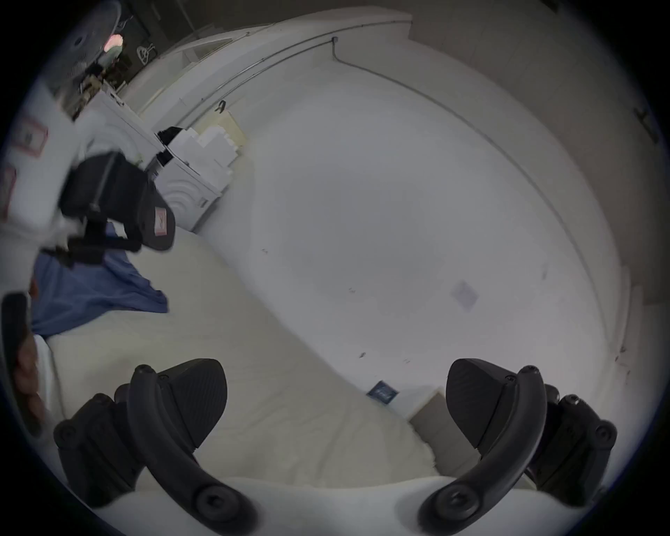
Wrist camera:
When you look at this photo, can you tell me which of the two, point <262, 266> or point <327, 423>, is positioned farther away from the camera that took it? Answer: point <262, 266>
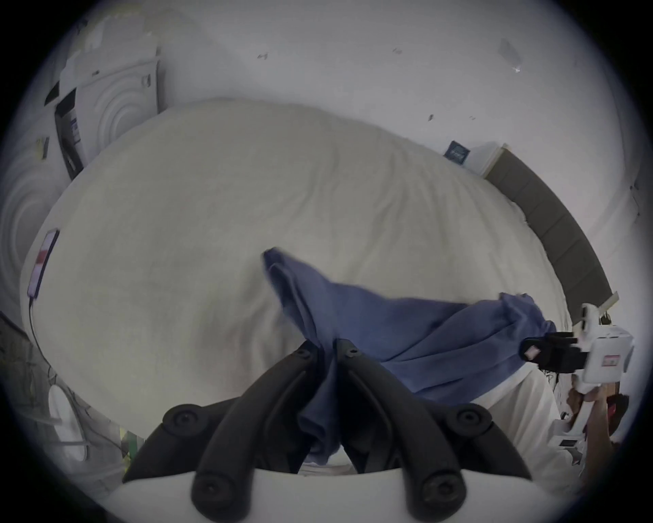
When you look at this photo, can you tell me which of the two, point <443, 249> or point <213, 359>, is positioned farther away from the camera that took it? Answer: point <443, 249>
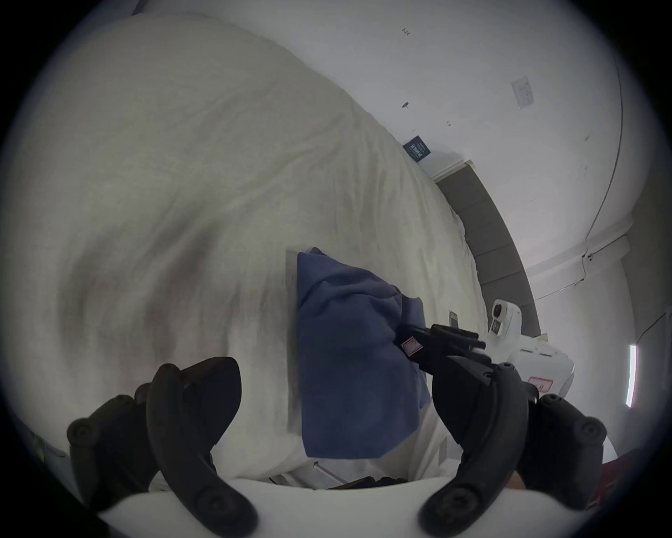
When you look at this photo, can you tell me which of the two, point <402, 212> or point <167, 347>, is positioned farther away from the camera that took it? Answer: point <402, 212>
